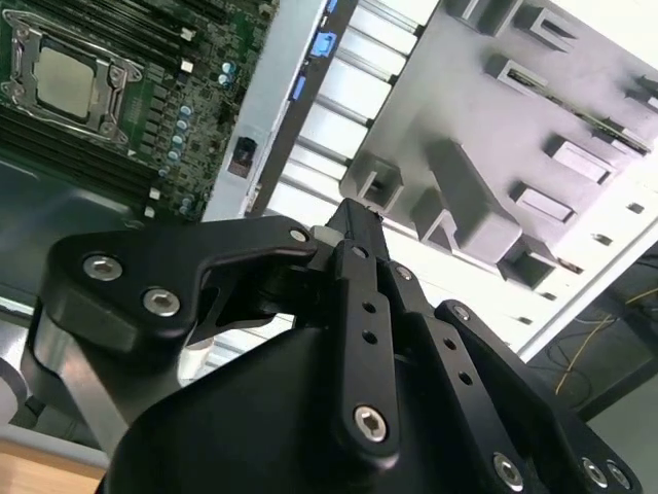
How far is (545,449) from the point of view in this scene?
0.283 feet

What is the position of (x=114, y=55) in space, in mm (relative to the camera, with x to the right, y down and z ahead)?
(-162, -145, 307)

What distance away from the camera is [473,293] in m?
0.44

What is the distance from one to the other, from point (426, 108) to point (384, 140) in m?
0.04

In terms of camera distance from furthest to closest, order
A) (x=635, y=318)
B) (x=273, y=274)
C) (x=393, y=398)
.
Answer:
(x=635, y=318)
(x=273, y=274)
(x=393, y=398)

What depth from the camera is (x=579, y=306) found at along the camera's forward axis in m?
0.45

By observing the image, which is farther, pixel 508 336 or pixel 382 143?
pixel 508 336

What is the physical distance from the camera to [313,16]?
159mm

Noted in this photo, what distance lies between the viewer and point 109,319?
66mm

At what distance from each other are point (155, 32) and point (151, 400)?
0.31m

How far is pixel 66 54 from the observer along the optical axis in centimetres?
30.6

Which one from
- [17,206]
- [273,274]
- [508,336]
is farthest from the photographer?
[508,336]

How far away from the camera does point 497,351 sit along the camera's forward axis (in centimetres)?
10.6

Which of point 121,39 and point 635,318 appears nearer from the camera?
point 121,39

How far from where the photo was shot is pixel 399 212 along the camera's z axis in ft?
1.26

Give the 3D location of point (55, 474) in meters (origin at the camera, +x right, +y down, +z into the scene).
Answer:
(-0.598, 0.505, 0.884)

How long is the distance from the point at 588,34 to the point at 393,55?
14.4cm

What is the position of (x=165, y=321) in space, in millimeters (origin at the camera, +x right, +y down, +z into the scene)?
(-27, 13, 69)

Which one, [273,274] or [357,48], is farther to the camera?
[357,48]

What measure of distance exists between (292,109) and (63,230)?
0.686 ft

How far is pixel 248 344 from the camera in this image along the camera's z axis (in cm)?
48.8

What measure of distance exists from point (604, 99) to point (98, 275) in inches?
15.09
